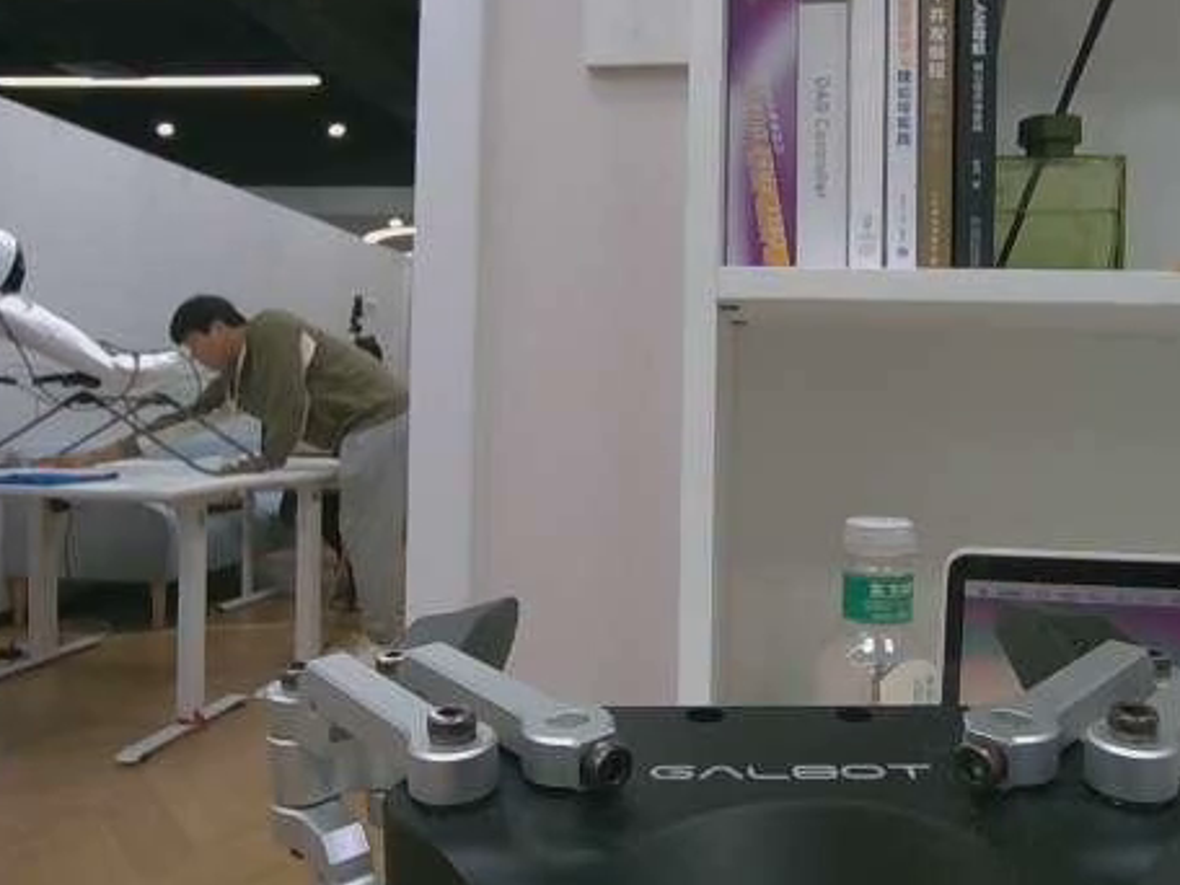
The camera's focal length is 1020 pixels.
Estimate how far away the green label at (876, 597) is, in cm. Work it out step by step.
Physical size ~ 3.8 cm
Edges: (844, 597), (912, 597)
Size in the image = 912 - 844 = 68 px
Distance = focal length * physical size / size in the image = 1020 * 3.8 / 68 = 57.0 cm
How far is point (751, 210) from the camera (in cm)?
62.4
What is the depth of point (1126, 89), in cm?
78.4
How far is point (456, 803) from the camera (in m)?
0.126
